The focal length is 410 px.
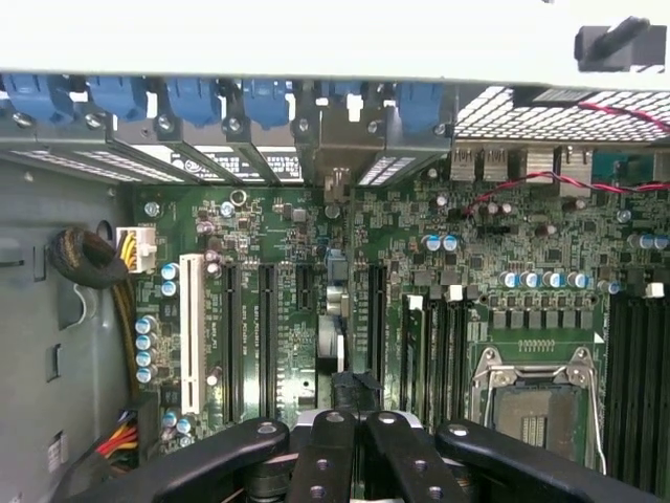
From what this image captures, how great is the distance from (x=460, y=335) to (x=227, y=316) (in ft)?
0.432

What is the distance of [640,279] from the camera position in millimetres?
238

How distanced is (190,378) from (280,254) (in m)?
0.083

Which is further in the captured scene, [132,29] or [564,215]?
[564,215]

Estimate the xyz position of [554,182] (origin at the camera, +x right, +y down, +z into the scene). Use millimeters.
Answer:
(113, -38, 210)

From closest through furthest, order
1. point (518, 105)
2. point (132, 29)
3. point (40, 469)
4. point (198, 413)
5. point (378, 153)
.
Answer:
point (132, 29) → point (518, 105) → point (378, 153) → point (40, 469) → point (198, 413)

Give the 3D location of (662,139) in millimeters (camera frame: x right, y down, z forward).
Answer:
(157, -56, 195)

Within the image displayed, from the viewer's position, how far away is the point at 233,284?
225mm

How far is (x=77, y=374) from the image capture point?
0.621 feet

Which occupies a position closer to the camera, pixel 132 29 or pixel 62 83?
pixel 132 29

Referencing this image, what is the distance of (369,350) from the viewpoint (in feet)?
0.773

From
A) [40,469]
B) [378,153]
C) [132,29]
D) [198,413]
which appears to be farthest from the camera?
[198,413]

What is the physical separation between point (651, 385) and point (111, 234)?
12.66 inches

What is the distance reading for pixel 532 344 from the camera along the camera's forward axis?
9.45 inches

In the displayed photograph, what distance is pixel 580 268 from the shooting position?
240 millimetres

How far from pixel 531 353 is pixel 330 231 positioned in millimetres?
138

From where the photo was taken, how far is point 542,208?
23.7cm

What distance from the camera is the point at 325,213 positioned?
0.764 ft

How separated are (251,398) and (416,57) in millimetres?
204

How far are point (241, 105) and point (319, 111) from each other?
0.075ft

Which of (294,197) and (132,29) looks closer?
(132,29)

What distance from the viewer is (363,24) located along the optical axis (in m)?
0.081

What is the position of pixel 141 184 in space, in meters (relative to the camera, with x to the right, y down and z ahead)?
(-0.106, -0.039, 0.225)
